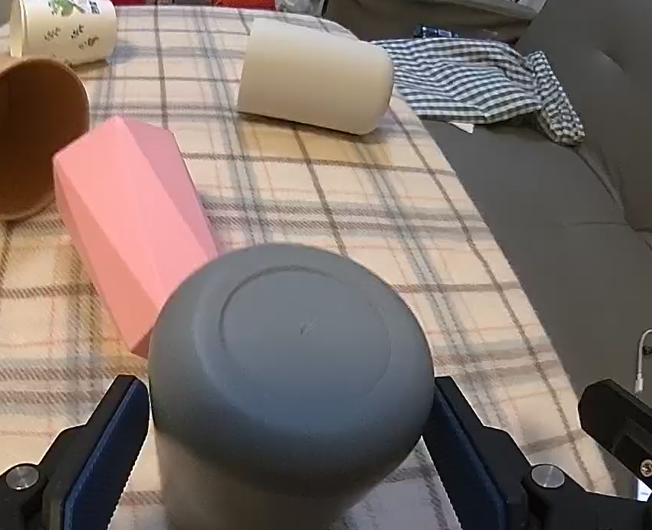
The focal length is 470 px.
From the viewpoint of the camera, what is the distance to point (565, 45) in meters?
0.941

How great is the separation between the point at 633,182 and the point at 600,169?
0.087m

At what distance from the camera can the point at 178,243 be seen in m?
0.173

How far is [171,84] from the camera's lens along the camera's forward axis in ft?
1.106

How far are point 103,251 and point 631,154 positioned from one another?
1001mm

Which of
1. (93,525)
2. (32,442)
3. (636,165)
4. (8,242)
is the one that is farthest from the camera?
(636,165)

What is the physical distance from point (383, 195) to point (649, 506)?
10.10 inches

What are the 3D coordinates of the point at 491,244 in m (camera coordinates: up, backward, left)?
(0.013, -0.303, -0.112)

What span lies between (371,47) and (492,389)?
23.2cm

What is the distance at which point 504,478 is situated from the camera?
0.077m

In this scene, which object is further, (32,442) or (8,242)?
(8,242)

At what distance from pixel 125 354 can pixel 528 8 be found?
1.304m

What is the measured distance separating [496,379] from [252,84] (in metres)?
0.233

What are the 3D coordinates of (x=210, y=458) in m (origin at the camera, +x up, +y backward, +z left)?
(-0.039, -0.087, 0.023)

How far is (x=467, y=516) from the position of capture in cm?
8.2

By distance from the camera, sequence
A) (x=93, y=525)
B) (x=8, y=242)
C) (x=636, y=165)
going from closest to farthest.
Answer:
(x=93, y=525), (x=8, y=242), (x=636, y=165)

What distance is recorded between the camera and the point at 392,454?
92 mm

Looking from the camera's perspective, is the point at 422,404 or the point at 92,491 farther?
the point at 422,404

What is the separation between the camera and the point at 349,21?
979 millimetres

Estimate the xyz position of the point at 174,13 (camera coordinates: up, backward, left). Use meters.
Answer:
(0.269, -0.430, 0.157)

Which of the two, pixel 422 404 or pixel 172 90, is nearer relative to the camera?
pixel 422 404

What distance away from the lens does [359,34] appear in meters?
1.003

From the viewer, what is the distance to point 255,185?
28.3 centimetres
